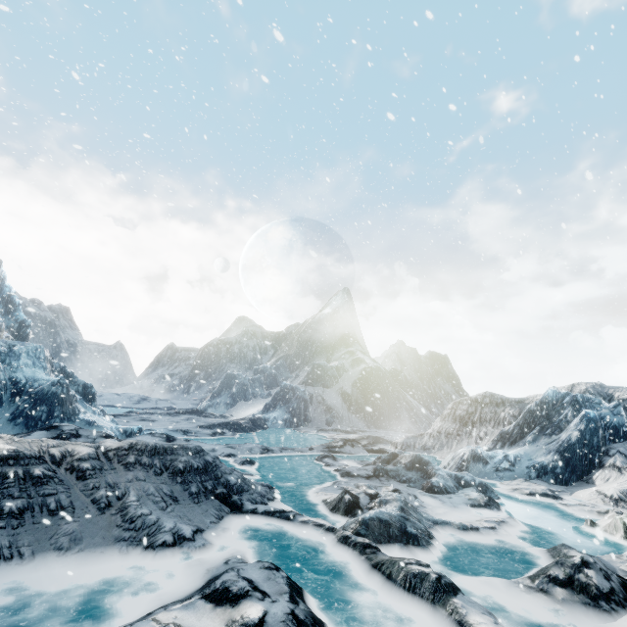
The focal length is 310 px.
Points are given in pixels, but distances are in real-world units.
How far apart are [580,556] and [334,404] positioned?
4173 centimetres

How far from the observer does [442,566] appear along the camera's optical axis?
21.4 feet

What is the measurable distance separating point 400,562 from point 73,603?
5239 mm

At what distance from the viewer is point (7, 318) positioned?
105 ft

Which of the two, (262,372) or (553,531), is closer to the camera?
(553,531)

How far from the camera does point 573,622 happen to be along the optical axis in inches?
192

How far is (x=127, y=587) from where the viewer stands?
5078 mm

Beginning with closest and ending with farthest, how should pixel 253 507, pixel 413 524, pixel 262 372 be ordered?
pixel 413 524 → pixel 253 507 → pixel 262 372

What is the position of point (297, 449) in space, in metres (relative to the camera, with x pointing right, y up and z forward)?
(-1.04, -8.73, 20.17)

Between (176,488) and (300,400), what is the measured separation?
3695cm

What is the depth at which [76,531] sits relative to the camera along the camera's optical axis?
6.02m

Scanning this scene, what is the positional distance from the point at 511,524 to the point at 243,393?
1917 inches

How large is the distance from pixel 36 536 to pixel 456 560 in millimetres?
8528

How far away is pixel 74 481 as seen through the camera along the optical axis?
7309 millimetres

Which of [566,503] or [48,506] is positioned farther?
[566,503]

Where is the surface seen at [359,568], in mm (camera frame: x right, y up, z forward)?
(868, -4865, 5977)

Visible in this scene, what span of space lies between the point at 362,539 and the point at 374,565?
0.99 meters

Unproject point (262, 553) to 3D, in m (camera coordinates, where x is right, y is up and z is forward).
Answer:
(-1.07, -5.00, 6.55)

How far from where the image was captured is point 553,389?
2100cm

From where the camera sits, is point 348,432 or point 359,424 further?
point 359,424

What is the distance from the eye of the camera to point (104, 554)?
5.66 metres

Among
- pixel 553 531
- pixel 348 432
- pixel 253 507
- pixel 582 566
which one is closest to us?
pixel 582 566

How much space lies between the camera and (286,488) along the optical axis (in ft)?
37.8
